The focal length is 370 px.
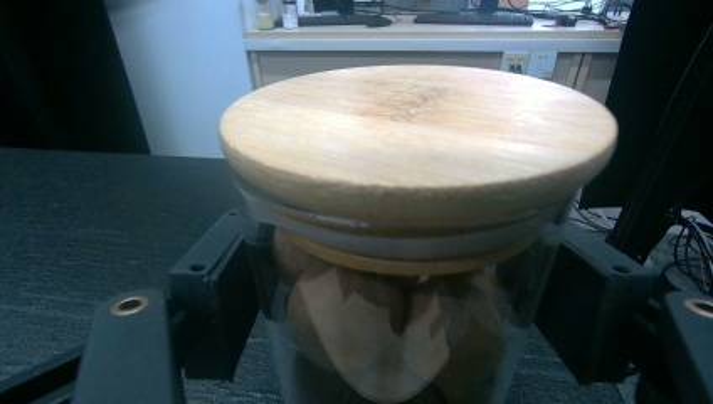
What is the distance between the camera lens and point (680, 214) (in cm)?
124.1

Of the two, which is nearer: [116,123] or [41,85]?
[41,85]

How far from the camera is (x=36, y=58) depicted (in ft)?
4.059

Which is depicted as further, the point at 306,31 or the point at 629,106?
the point at 306,31

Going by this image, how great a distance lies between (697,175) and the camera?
106.7cm

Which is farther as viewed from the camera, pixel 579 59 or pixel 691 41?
pixel 579 59

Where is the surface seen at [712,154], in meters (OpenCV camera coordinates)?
(1.009, -0.135, 1.030)

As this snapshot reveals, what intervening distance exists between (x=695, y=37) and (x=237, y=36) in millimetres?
1411

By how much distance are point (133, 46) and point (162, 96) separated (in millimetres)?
206

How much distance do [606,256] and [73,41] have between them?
1.669 metres

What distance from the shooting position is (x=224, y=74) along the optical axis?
1.448 m

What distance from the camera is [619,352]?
7.2 cm

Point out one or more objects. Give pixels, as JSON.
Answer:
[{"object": "round wooden lid", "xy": [412, 253]}]

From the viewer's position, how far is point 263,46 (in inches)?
53.95

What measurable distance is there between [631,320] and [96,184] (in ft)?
1.027

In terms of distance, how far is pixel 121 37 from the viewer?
1.406 meters

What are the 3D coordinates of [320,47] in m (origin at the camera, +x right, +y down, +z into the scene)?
(-0.131, -0.564, 1.339)

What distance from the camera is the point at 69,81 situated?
130.8cm
